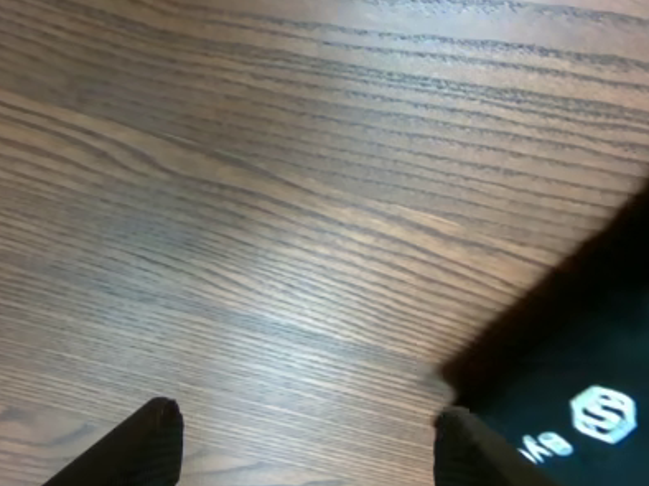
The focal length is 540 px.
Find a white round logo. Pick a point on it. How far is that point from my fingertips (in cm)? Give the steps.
Where the fingertips would meet: pixel (307, 427), depth ≈ 9.5 cm
White round logo: pixel (605, 412), depth ≈ 23.4 cm
Forward = object depth − fingertip depth = 23.4 − 9.5 = 13.9 cm
Right of the fingertips ≈ 13.0 cm
Down from the fingertips ≈ 4.3 cm
Straight-line distance = √(forward² + right² + down²) = √(13.9² + 13.0² + 4.3²) = 19.5 cm
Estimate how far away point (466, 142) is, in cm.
22.3
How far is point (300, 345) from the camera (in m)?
0.26
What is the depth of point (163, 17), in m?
0.20
